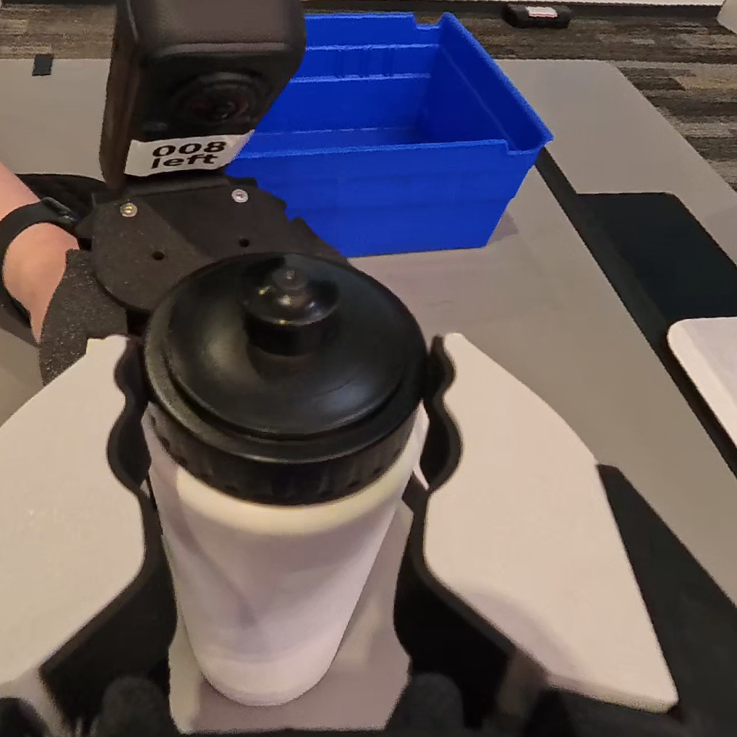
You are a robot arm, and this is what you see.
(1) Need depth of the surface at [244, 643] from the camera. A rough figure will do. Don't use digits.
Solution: eighteen centimetres
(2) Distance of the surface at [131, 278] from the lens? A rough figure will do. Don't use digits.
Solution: eighteen centimetres
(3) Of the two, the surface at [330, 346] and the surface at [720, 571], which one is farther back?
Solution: the surface at [720, 571]
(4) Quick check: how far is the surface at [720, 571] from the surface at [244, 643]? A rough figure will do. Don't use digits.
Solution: twenty-eight centimetres
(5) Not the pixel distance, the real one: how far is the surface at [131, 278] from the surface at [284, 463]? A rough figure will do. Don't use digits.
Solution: ten centimetres
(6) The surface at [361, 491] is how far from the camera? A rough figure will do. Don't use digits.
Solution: thirteen centimetres
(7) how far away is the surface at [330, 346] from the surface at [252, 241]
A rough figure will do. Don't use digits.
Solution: nine centimetres
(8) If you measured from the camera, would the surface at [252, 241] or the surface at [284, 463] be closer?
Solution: the surface at [284, 463]
